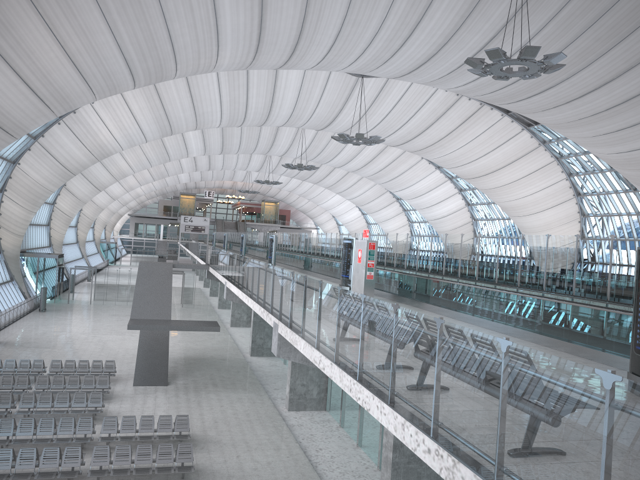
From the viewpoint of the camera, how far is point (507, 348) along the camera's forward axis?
3904mm

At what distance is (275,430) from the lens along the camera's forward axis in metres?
19.3

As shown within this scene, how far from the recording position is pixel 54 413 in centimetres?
1831

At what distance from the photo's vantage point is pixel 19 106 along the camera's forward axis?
24.3 metres

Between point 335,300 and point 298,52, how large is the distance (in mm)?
23489

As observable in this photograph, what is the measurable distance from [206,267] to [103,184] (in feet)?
120

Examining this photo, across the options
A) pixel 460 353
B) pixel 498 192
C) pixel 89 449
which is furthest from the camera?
pixel 498 192

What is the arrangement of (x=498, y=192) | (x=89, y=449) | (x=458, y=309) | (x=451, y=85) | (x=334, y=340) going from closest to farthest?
(x=334, y=340) → (x=458, y=309) → (x=89, y=449) → (x=451, y=85) → (x=498, y=192)

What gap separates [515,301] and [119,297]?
42.4 m

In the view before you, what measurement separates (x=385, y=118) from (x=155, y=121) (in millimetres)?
18547

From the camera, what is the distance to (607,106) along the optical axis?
3240 centimetres

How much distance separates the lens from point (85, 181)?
5803 centimetres

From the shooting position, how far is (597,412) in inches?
121

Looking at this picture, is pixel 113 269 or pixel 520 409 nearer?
pixel 520 409

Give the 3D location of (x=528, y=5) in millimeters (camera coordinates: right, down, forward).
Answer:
(9802, -11036, 26064)

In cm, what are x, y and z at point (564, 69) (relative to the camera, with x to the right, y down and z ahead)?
(1320, -924, 2997)

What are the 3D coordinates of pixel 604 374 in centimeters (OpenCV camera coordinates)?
(156, 74, 304)

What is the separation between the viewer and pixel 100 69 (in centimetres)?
2483

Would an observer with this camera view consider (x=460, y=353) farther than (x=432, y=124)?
No

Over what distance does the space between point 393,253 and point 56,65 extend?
1614 centimetres

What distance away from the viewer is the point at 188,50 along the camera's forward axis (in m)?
26.1

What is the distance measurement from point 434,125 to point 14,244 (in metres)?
34.7

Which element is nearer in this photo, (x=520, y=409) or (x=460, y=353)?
(x=520, y=409)
